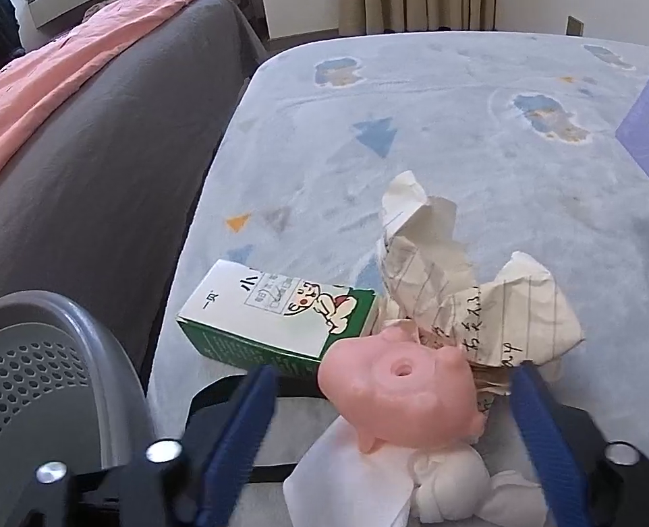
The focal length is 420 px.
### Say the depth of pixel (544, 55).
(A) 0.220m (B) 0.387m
(B)

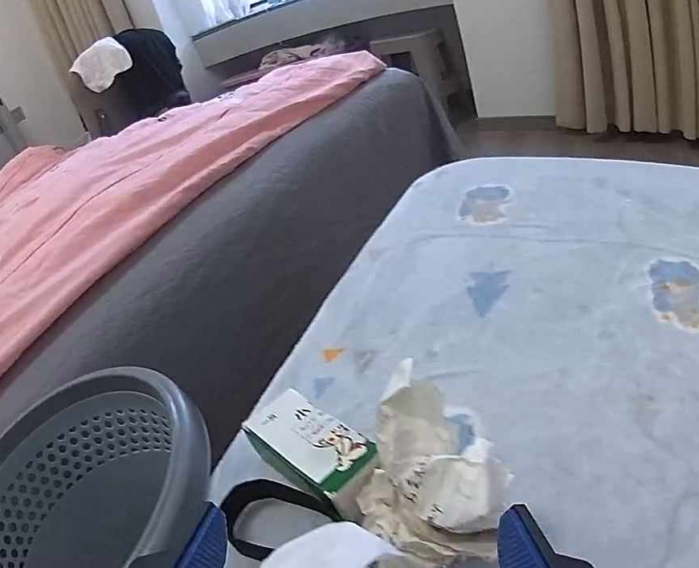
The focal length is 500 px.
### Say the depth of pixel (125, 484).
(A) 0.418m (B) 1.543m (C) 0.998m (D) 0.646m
(A)

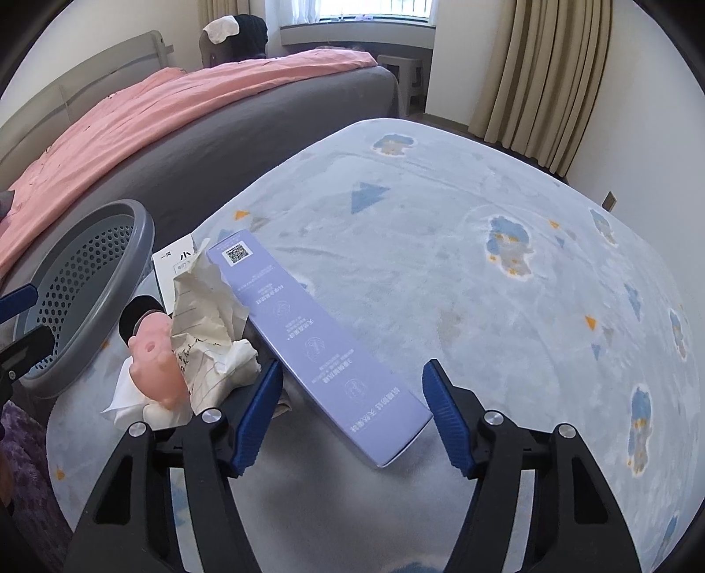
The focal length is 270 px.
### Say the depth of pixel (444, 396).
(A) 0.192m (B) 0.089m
(B)

